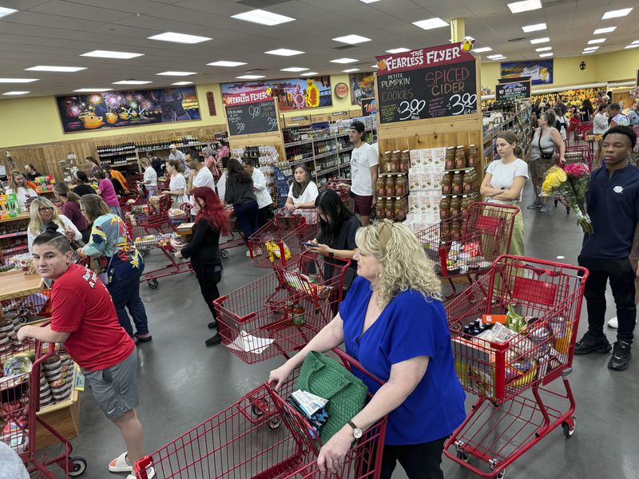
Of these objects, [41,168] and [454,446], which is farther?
[41,168]

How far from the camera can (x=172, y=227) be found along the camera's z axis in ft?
25.2

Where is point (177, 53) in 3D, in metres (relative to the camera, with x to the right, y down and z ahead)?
(-3.48, -4.56, 10.87)

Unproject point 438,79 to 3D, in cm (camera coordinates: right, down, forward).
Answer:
(156, -211, 581)

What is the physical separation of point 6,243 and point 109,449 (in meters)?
5.45

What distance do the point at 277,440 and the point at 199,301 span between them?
325cm

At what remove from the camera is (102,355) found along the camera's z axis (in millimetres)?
2771

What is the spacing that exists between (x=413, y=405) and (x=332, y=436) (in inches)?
14.9

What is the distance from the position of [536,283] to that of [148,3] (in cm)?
658

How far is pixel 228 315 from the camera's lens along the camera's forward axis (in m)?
3.25

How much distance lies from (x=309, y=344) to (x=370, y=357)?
0.45 metres

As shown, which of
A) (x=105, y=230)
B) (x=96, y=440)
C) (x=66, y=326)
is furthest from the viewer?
(x=105, y=230)

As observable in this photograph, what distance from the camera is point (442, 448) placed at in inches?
76.7

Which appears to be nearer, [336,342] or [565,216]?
[336,342]

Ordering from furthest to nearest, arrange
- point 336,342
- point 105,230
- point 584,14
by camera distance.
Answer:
point 584,14 → point 105,230 → point 336,342

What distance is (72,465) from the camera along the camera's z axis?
10.3ft

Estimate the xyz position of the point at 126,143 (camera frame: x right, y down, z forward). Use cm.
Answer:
(-725, -362, 1661)

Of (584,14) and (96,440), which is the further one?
(584,14)

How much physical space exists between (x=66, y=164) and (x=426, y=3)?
13498mm

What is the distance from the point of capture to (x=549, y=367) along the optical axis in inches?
104

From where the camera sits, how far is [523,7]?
10.3 meters

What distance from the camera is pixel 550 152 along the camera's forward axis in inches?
317

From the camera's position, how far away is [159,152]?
56.3 ft
